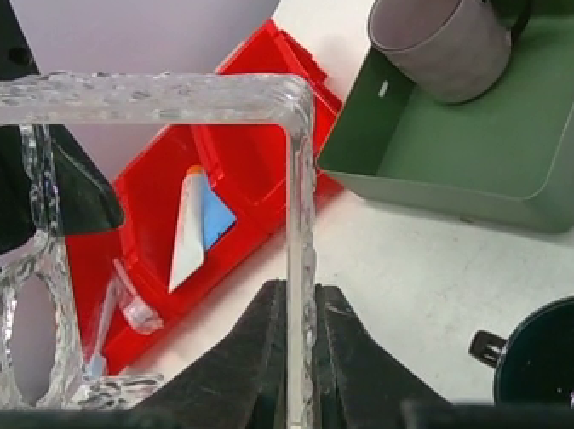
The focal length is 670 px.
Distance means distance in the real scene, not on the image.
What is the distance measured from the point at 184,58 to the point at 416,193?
445 mm

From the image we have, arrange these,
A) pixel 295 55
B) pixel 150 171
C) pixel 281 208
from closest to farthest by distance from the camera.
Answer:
pixel 281 208 < pixel 295 55 < pixel 150 171

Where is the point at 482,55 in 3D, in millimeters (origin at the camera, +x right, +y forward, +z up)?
(150, 506, 122)

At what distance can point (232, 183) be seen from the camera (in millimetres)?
604

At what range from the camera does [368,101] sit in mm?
561

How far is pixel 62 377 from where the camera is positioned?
0.595ft

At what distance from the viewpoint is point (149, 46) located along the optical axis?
0.801 metres

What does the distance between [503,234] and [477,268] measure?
30 millimetres

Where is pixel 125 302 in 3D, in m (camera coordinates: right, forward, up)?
(-0.156, 0.655, -0.085)

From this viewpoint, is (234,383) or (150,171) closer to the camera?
(234,383)

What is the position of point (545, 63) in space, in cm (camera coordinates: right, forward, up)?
(19.9, 50.7, 11.6)

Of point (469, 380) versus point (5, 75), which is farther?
point (469, 380)

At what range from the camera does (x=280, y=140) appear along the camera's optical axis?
694 millimetres

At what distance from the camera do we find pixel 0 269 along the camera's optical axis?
0.588 ft

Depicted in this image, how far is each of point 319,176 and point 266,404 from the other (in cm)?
51.0

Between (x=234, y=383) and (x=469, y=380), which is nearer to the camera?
(x=234, y=383)

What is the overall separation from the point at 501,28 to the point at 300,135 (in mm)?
460

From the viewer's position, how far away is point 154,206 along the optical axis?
2.384 feet

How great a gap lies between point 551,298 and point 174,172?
0.438m

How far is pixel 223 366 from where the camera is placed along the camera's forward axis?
95 mm

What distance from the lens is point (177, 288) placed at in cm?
63.2

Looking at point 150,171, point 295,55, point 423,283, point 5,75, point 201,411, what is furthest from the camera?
point 150,171

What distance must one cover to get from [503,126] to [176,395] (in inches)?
18.49
